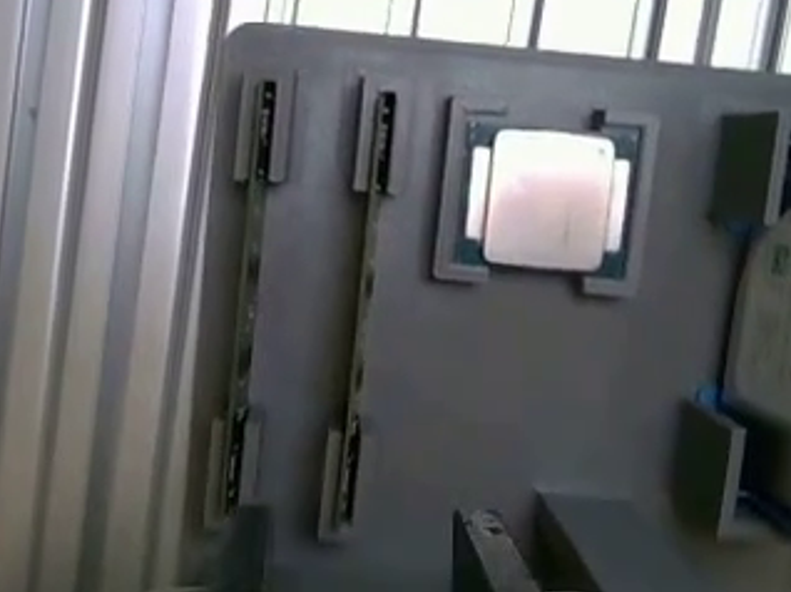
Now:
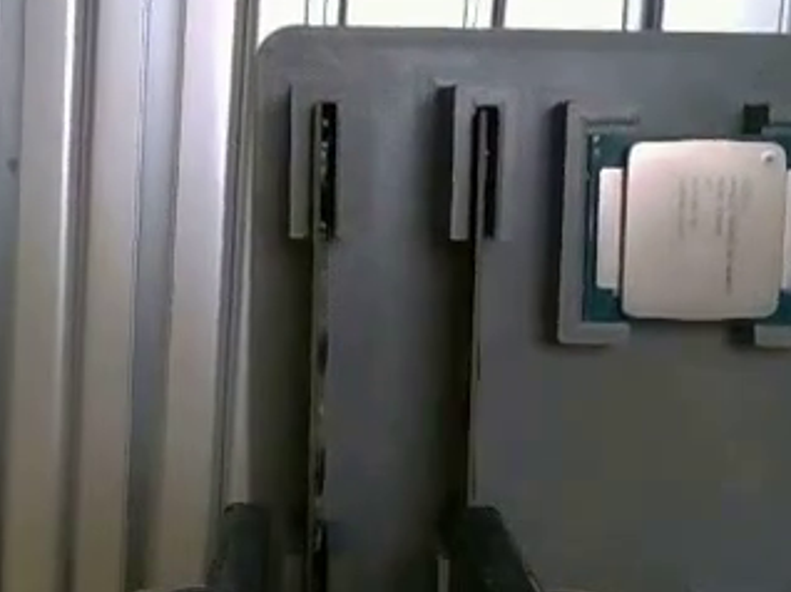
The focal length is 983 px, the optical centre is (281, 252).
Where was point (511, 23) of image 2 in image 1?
[420, 34]
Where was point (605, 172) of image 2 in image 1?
[477, 151]
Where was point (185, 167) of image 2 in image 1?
[164, 129]
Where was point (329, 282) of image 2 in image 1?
[266, 219]
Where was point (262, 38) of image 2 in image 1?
[229, 31]
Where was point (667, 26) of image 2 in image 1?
[540, 45]
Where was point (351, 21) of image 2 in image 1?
[298, 22]
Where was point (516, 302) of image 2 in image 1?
[407, 246]
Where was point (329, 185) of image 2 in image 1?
[267, 143]
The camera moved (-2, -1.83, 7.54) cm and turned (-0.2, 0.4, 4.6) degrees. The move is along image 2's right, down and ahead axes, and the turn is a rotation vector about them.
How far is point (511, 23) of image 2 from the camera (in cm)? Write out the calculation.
Same point in image 1: (420, 34)
Lens distortion: small
Without the rotation = (420, 34) rotated by (0.2, -0.4, -4.6) degrees = (395, 20)
Shift in x = 395 − 511 = -116 px
Pixels from centre = 395 − 281 = 114 px
Depth = (focal length × move right − pixels from centre × move ahead) ÷ shift = (983 × (-2) − 114 × 7.54) ÷ (-116) = (-1966 − 859.56) ÷ (-116) = -2825.56 ÷ (-116) = 24.4 cm
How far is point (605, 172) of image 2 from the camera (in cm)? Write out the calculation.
Same point in image 1: (477, 151)
Lens distortion: small
Without the rotation = (477, 151) rotated by (0.2, -0.4, -4.6) degrees = (461, 133)
Shift in x = 461 − 605 = -144 px
Pixels from centre = 461 − 281 = 180 px
Depth = (focal length × move right − pixels from centre × move ahead) ÷ shift = (983 × (-2) − 180 × 7.54) ÷ (-144) = (-1966 − 1357.2) ÷ (-144) = -3323.2 ÷ (-144) = 23.1 cm
